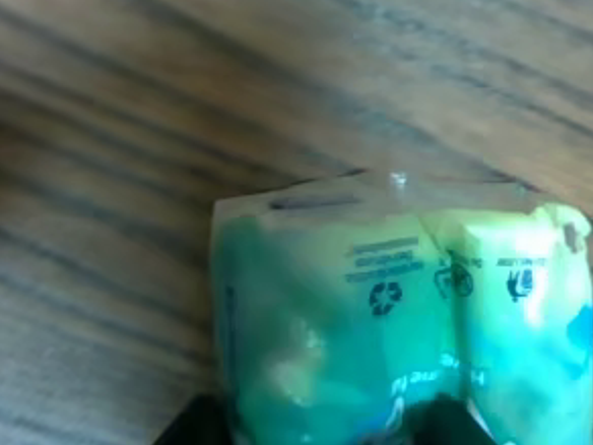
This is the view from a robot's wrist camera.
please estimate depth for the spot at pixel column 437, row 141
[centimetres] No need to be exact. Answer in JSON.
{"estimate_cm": 10}
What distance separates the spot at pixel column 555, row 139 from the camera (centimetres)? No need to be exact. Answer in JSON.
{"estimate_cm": 10}
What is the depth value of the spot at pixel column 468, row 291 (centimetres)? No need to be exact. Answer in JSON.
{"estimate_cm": 9}
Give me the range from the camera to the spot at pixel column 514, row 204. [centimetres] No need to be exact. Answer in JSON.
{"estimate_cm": 10}
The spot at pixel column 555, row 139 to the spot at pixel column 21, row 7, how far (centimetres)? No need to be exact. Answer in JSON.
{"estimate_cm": 8}
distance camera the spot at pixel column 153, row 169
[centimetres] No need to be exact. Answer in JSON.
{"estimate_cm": 10}
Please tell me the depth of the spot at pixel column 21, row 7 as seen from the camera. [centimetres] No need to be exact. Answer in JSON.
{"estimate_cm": 10}
